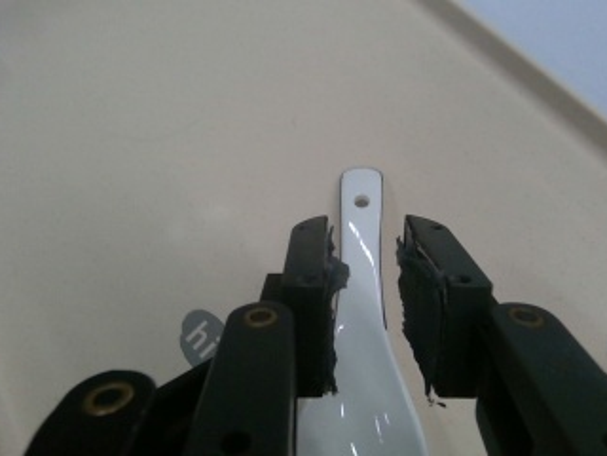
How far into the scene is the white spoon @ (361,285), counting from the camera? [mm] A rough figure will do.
About 159 millimeters
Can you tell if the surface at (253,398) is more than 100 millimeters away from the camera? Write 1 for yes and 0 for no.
0
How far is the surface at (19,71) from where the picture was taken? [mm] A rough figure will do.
About 232 millimeters
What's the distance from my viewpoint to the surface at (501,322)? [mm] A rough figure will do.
About 67 millimeters
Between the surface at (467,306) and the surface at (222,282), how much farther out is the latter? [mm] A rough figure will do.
About 98 millimeters
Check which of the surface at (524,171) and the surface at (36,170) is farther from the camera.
The surface at (36,170)
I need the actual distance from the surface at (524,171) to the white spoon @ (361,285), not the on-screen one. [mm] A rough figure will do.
About 86 millimeters
